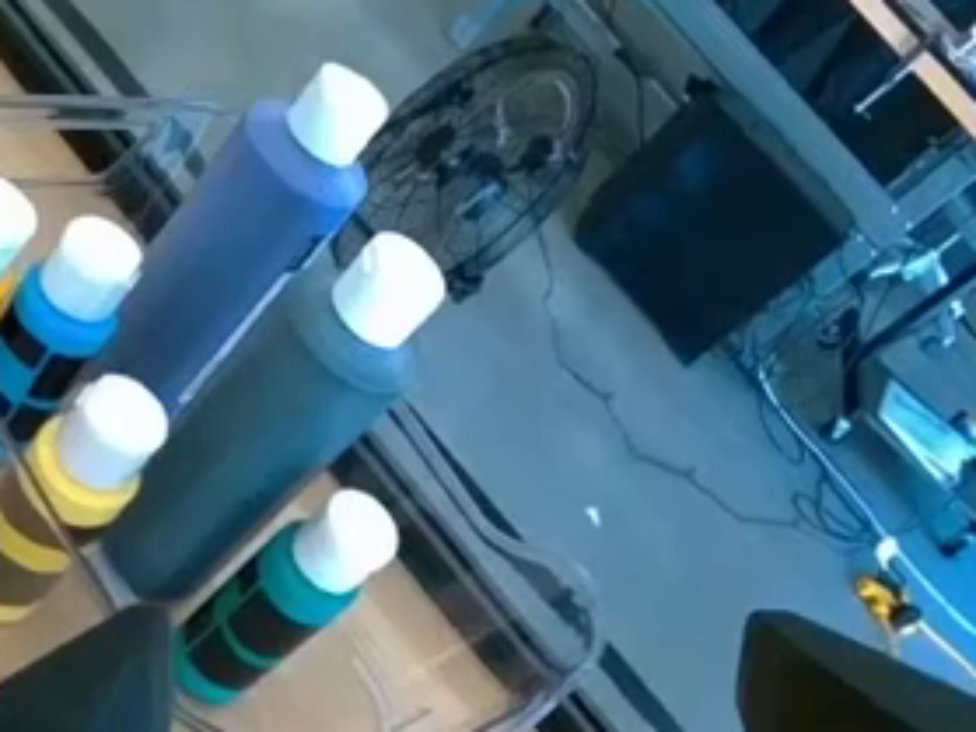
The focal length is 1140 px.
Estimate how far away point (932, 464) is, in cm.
303.0
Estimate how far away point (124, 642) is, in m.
0.095
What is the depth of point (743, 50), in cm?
267.4
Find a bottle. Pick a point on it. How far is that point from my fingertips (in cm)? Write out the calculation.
Where the fingertips would meet: at (473, 657), depth ≈ 10.9 cm
Bottle: at (316, 373), depth ≈ 33.8 cm
Ahead = object depth - fingertip depth = 33.8 - 10.9 = 22.9 cm
Right of the fingertips ≈ -2.4 cm
Down from the fingertips ≈ -4.5 cm
Total distance = √(ahead² + right² + down²) = √(22.9² + (-2.4)² + (-4.5)²) = 23.5 cm
